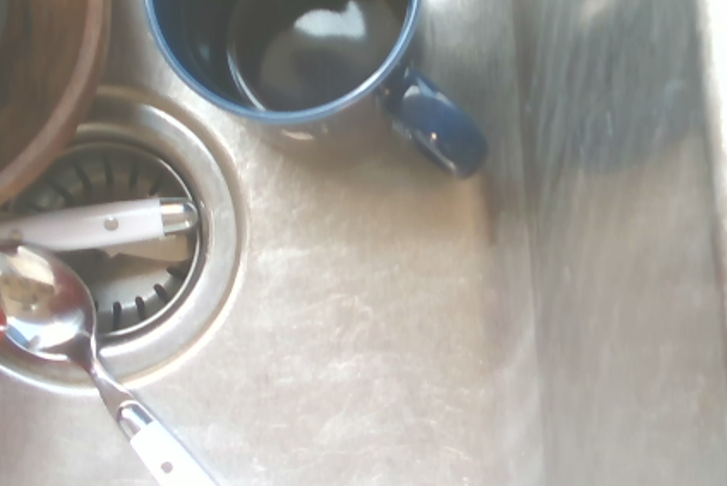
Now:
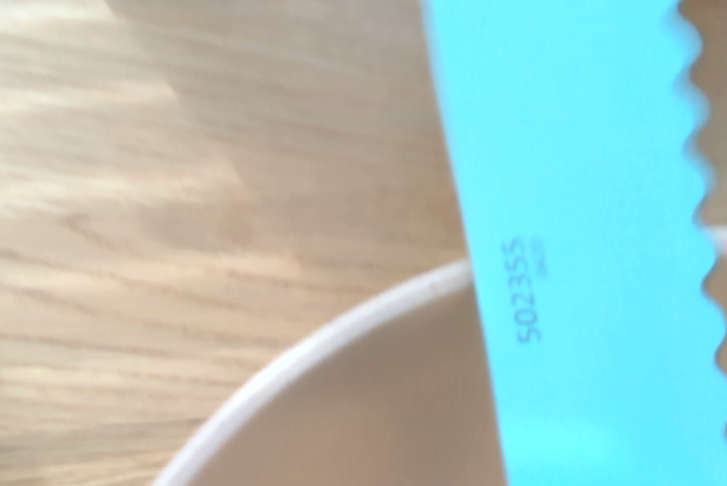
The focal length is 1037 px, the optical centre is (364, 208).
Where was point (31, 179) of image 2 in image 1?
out of view
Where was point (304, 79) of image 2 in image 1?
out of view
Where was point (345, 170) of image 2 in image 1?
out of view
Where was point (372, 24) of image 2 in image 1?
out of view
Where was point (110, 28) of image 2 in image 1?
out of view
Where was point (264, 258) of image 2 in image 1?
out of view
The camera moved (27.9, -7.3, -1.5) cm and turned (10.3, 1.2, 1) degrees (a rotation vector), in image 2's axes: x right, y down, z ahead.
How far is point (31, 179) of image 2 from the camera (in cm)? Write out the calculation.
Same point in image 1: out of view, so can't triangulate
Estimated depth ≈ 24.2 cm
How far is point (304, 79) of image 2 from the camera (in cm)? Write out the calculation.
Same point in image 1: out of view, so can't triangulate
Estimated depth ≈ 24.7 cm
